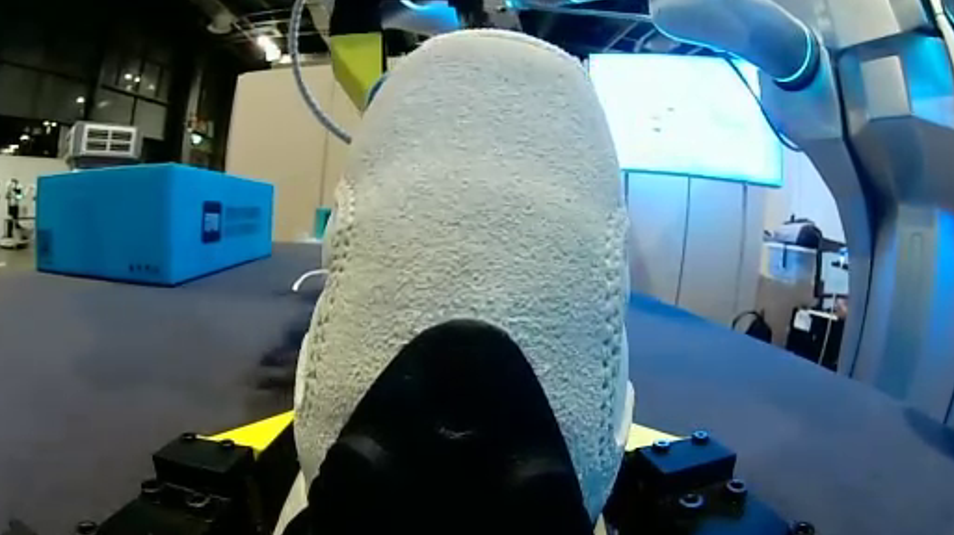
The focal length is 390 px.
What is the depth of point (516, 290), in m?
0.063
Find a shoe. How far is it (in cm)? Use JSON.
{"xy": [486, 240], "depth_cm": 6.5}
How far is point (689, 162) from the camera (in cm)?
161.0
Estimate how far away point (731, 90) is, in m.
1.422
